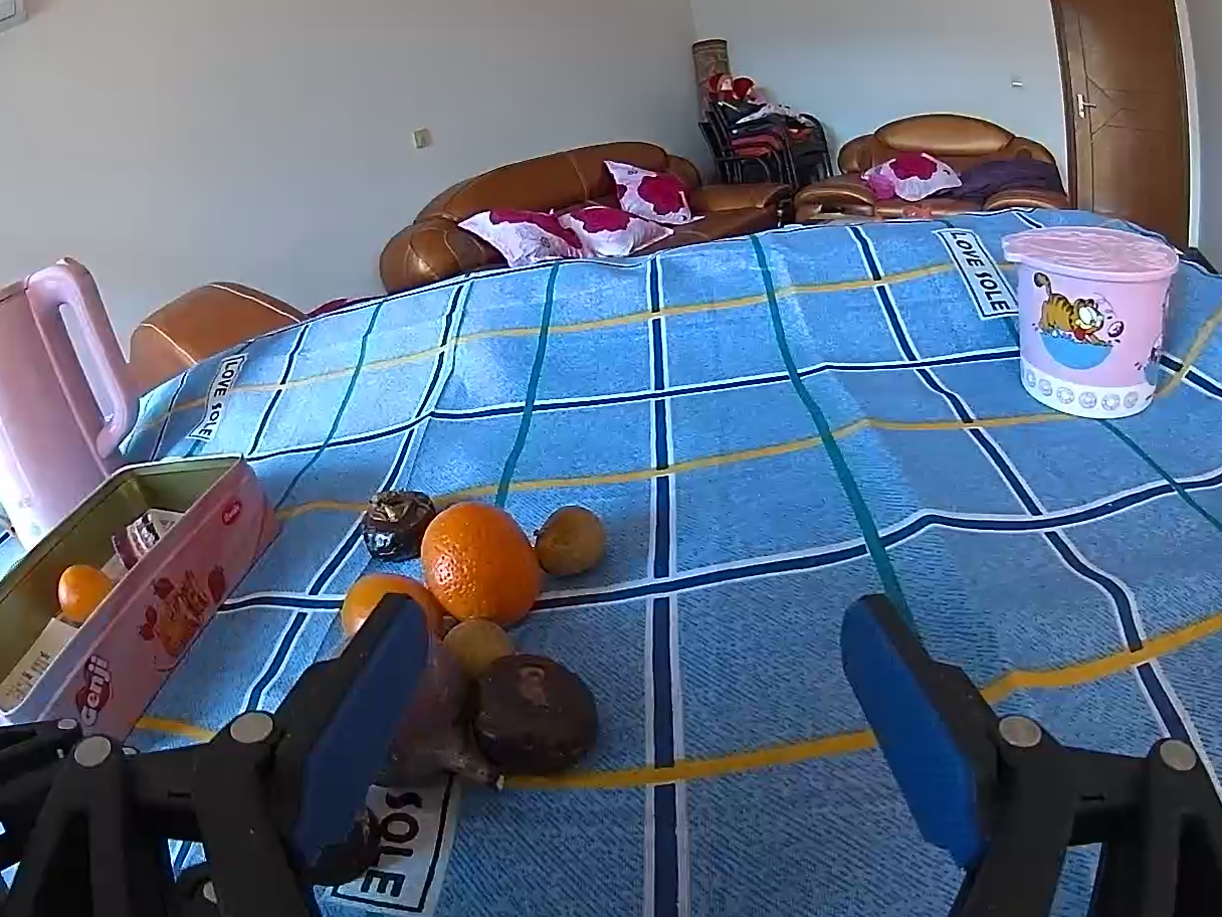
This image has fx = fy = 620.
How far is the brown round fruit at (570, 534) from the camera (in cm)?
24.3
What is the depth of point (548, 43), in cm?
298.2
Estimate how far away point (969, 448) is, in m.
0.26
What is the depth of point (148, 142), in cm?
159.4
